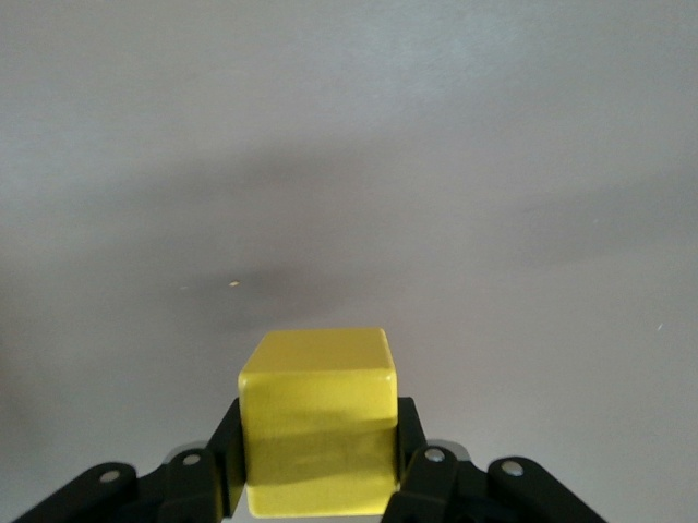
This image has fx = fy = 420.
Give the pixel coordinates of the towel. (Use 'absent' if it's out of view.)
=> absent
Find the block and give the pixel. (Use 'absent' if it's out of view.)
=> (315, 418)
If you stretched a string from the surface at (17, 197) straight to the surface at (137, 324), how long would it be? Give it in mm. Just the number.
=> 141
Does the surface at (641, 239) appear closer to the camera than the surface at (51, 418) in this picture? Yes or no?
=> Yes.
